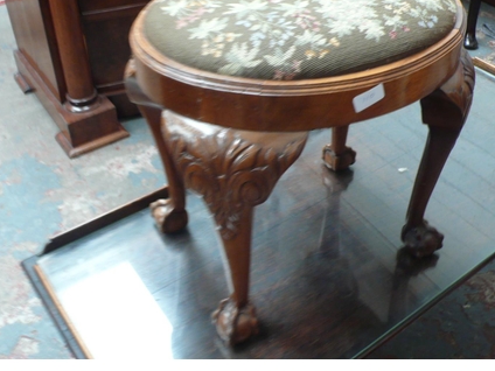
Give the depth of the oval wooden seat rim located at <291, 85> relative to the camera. Somewhere near 1.207 m.
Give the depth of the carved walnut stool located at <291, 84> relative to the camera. Somewhere near 1.207 m.
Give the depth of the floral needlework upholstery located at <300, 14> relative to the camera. Somewhere near 1.285 m.
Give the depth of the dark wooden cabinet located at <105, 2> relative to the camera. Somewhere near 2.118 m.
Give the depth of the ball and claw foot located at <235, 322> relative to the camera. Somewhere near 1.436 m.
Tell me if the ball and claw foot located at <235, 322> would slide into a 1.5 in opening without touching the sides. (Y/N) N.
